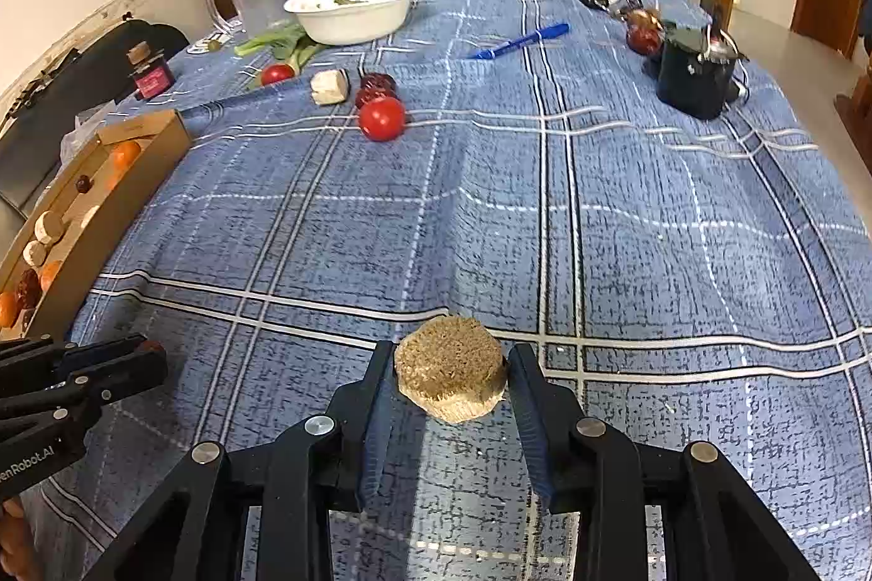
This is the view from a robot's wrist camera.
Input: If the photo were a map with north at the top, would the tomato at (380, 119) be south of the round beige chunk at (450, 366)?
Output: No
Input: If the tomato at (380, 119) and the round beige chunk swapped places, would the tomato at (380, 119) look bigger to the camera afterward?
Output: Yes
